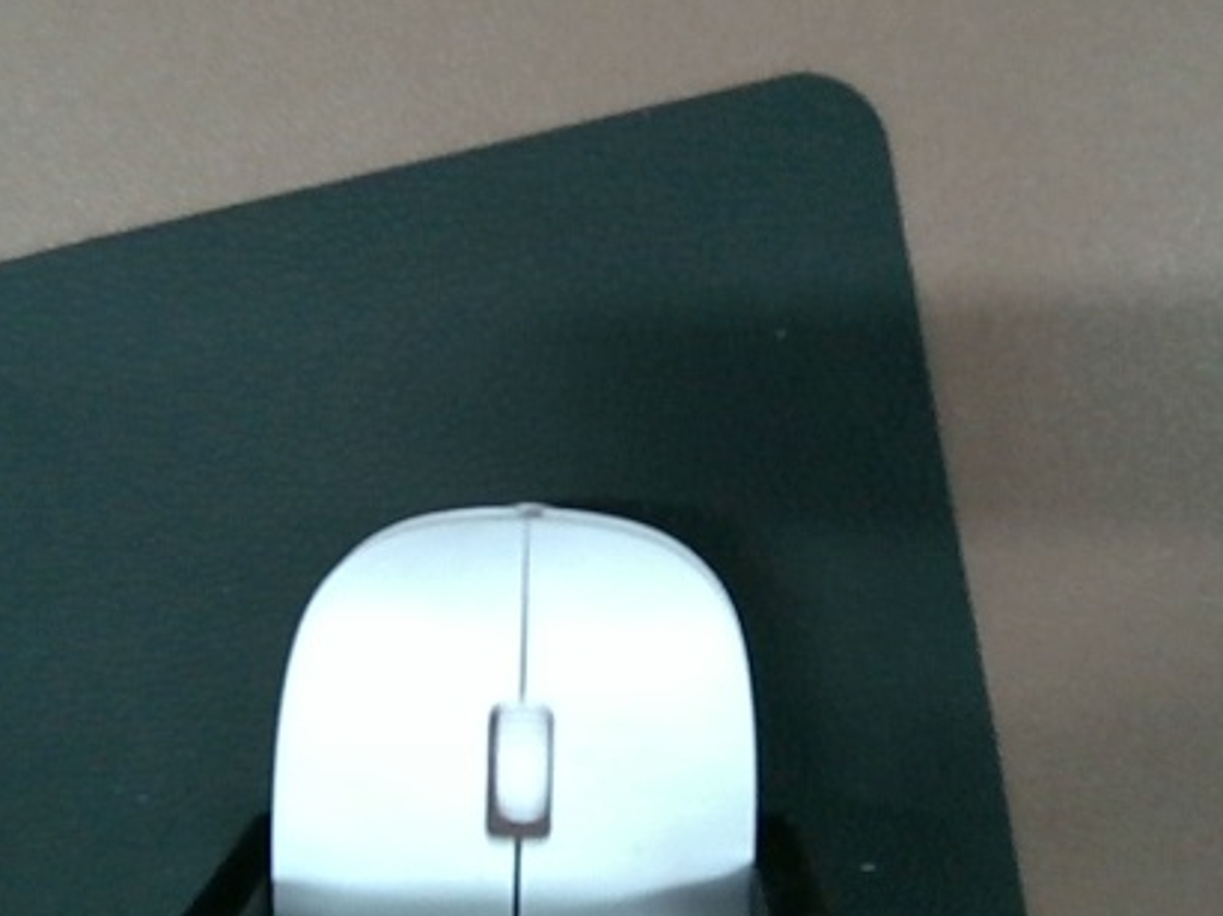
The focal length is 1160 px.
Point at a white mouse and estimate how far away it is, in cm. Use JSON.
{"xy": [513, 765], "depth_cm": 13.4}
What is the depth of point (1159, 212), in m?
0.148
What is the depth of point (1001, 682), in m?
0.156
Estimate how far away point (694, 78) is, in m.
0.152
